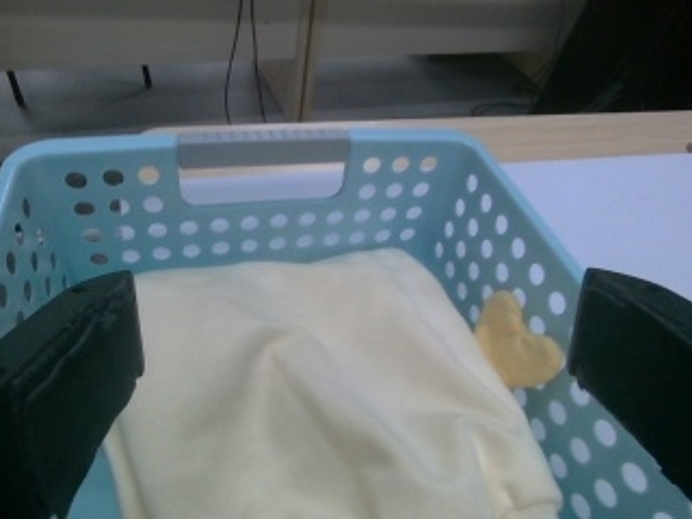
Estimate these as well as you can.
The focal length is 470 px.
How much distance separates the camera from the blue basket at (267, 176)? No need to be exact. Approximately 26 centimetres.
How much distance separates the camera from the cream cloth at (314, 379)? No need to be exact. Approximately 17 centimetres.
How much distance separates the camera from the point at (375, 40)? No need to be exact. Approximately 147 centimetres.
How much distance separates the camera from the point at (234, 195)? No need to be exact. Approximately 25 centimetres.
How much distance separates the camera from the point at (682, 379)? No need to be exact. Approximately 7 centimetres.
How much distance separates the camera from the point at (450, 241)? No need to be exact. Approximately 25 centimetres.
